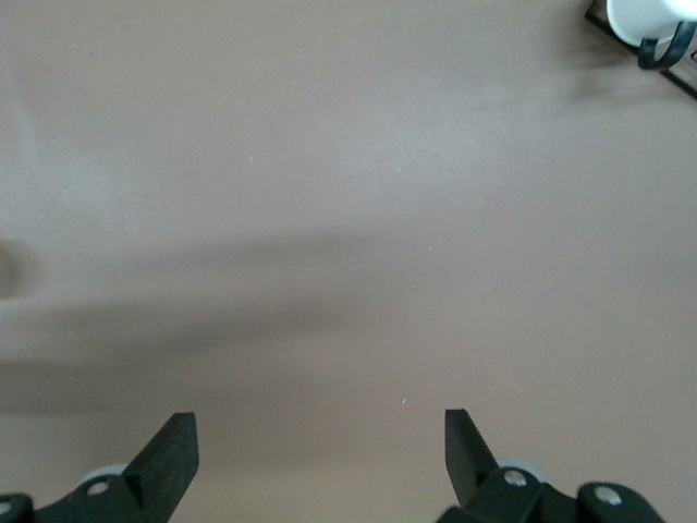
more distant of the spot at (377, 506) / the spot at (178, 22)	The spot at (377, 506)
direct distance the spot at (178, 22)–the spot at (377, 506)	73 centimeters
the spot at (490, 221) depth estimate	55 centimeters
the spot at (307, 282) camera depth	58 centimeters
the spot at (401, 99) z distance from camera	53 centimeters
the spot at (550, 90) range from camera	52 centimeters
